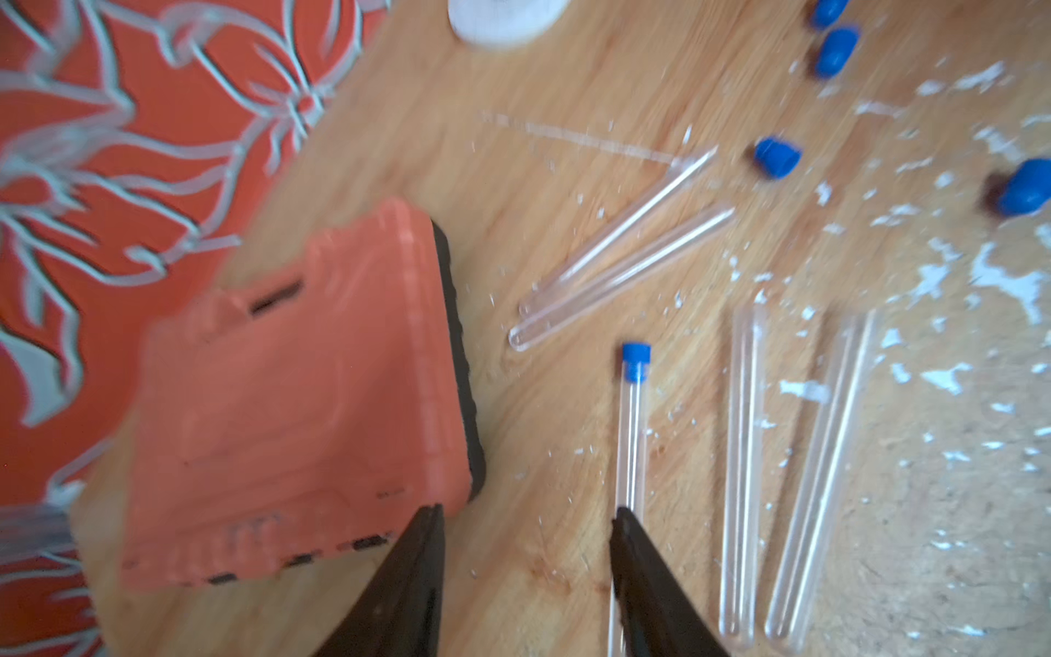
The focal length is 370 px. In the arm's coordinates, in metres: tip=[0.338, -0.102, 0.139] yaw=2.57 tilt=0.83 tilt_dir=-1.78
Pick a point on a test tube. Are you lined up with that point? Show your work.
Test tube: at (632, 431)
Spot straight below the gripper: (616, 477)
Error right in the picture ≈ 0.011 m
Error up in the picture ≈ 0.023 m
Picture right, in the arm's axes = (cos(yaw), sin(yaw)) = (cos(2.57), sin(2.57)) = (-0.841, 0.541)
Picture up, in the arm's axes = (-sin(yaw), cos(yaw)) = (-0.541, -0.841)
Move = error right * picture right + error up * picture up = 0.011 * (-0.841, 0.541) + 0.023 * (-0.541, -0.841) = (-0.022, -0.013) m
Goal = tip + move = (0.338, -0.102) + (-0.022, -0.013) = (0.316, -0.115) m
Distance to move = sqrt((-0.022)^2 + (-0.013)^2) = 0.026 m
Lined up (within 0.02 m)? 0.026 >= 0.02, so no
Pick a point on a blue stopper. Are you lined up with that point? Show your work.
Blue stopper: at (635, 361)
Spot straight below the gripper: (616, 477)
Error right in the picture ≈ 0.017 m
Error up in the picture ≈ 0.059 m
Picture right, in the arm's axes = (cos(yaw), sin(yaw)) = (cos(2.57), sin(2.57)) = (-0.841, 0.541)
Picture up, in the arm's axes = (-sin(yaw), cos(yaw)) = (-0.541, -0.841)
Move = error right * picture right + error up * picture up = 0.017 * (-0.841, 0.541) + 0.059 * (-0.541, -0.841) = (-0.046, -0.040) m
Goal = tip + move = (0.338, -0.102) + (-0.046, -0.040) = (0.292, -0.142) m
Distance to move = sqrt((-0.046)^2 + (-0.040)^2) = 0.061 m
Lined up (within 0.02 m)? 0.061 >= 0.02, so no
